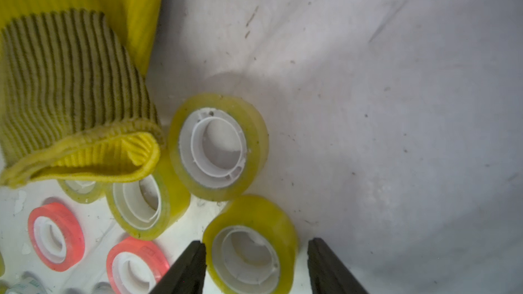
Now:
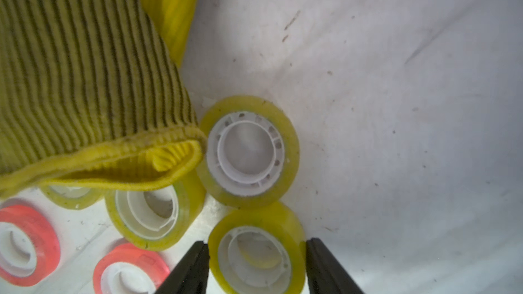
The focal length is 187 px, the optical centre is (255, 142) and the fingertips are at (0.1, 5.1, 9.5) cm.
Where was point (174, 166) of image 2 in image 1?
[145, 160]
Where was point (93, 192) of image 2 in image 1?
[96, 187]
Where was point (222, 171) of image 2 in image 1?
[197, 166]
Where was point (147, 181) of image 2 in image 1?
[125, 173]
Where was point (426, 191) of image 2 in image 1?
[412, 177]
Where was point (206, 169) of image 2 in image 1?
[181, 164]
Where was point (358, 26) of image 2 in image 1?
[316, 11]
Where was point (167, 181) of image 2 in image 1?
[141, 174]
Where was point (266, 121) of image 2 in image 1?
[227, 115]
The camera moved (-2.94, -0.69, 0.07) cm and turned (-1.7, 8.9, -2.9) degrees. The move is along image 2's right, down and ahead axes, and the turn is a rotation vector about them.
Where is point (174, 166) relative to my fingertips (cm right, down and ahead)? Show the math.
In image 1: (145, 160)
Lens distortion: small
Without the rotation = (145, 160) rotated by (1.7, -8.9, 2.9) degrees = (101, 149)
Parallax in x = 101 - 174 = -73 px
Pixels from centre = 101 - 255 = -154 px
Depth = (focal length × move right - pixels from centre × move ahead) / parallax = (187 × (-2.94) - (-154) × 0.07) / (-73) = (-549.78 - (-10.78)) / (-73) = -539 / (-73) = 7.4 cm
Right of the camera = (x - centre x) × depth / focal length = (174 - 255) × 7.4 / 187 = -3.2 cm
Down from the camera = (y - centre y) × depth / focal length = (166 - 142) × 7.4 / 187 = 0.9 cm
Offset = (right, down, depth) - fingertips = (-3.2, 0.9, 7.4) - (0.1, 5.1, 9.5) = (-3.3, -4.2, -2.1) cm
Between the fingers? no
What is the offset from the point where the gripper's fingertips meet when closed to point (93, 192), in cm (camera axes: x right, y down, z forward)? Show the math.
In image 1: (96, 187)
Lens distortion: small
Without the rotation = (96, 187) rotated by (1.7, -8.9, 2.9) degrees = (37, 178)
Parallax in x = 37 - 93 = -56 px
Pixels from centre = 37 - 255 = -218 px
Depth = (focal length × move right - pixels from centre × move ahead) / parallax = (187 × (-2.94) - (-218) × 0.07) / (-56) = (-549.78 - (-15.26)) / (-56) = -534.52 / (-56) = 9.5 cm
Right of the camera ≈ -8.3 cm
Down from the camera ≈ 2.4 cm
Offset = (right, down, depth) - fingertips = (-8.3, 2.4, 9.5) - (0.1, 5.1, 9.5) = (-8.4, -2.7, 0.0) cm
Between the fingers? no
